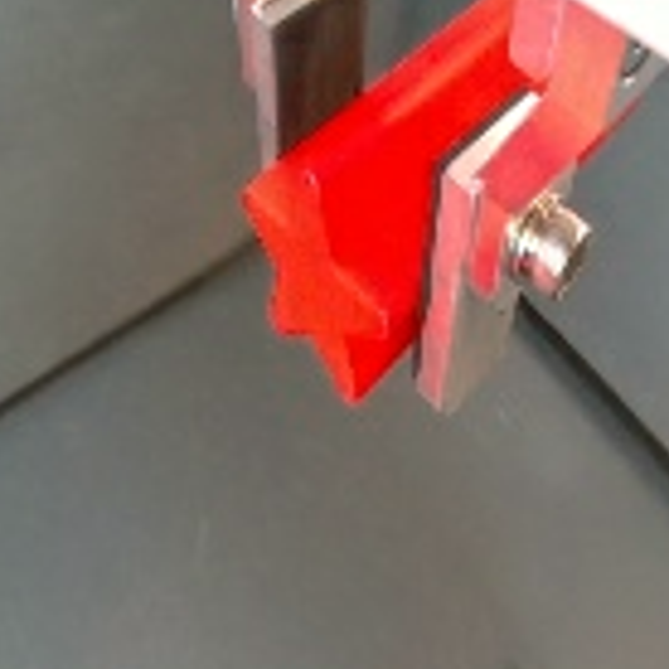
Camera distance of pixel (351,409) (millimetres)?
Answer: Approximately 343 mm
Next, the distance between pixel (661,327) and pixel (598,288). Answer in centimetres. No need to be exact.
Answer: Approximately 3 cm
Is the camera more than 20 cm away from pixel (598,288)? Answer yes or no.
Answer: Yes
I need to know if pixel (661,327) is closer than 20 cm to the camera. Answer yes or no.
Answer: No
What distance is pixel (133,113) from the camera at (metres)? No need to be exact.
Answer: Approximately 0.35 m
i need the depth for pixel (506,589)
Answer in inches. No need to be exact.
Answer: Approximately 12 in
